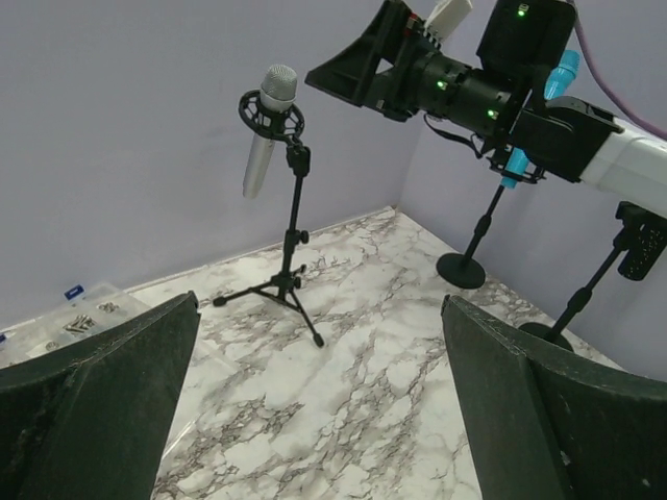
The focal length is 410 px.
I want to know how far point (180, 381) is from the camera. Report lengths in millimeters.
137 millimeters
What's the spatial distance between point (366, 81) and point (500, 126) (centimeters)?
13.7 centimeters
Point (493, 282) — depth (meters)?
0.909 meters
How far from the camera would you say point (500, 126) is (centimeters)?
39.1 centimeters
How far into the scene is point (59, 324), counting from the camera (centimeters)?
58.4 centimeters
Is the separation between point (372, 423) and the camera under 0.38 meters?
Nope
